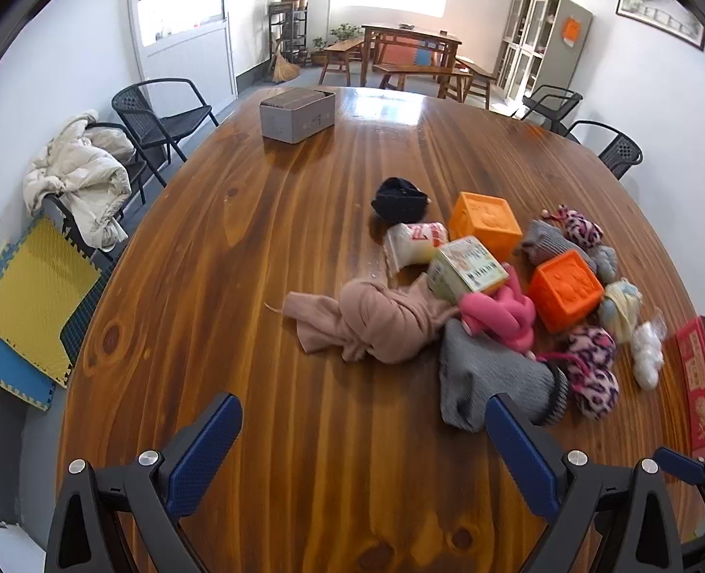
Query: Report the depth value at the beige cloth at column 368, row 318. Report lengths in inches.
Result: Close to 8.0 inches.
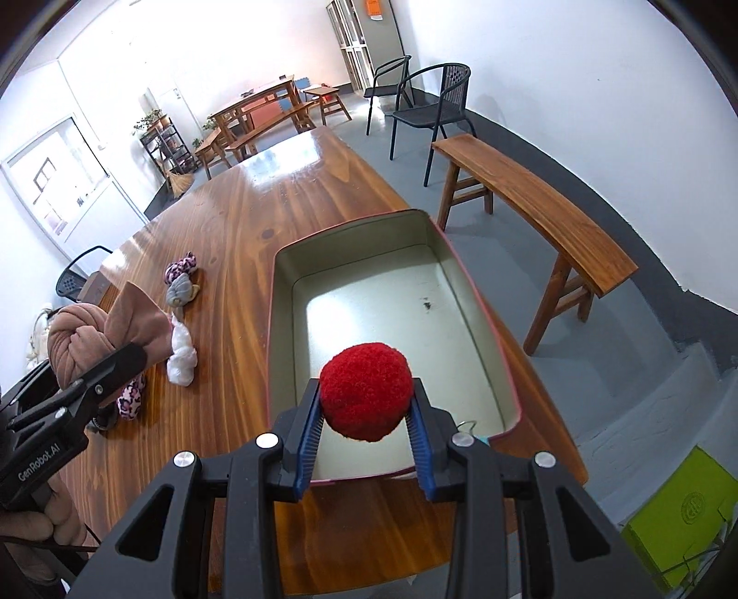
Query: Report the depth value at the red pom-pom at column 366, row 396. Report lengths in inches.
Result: Close to 3.8 inches.
